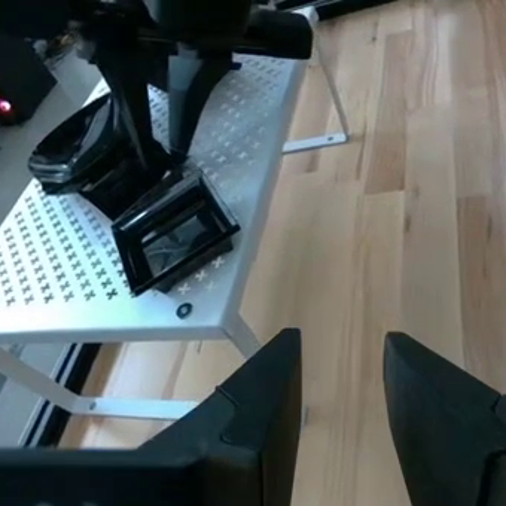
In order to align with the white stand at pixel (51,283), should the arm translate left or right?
left
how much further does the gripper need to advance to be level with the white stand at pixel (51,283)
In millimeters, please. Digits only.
180
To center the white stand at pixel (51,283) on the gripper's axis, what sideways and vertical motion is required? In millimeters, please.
169 to the left and 53 down
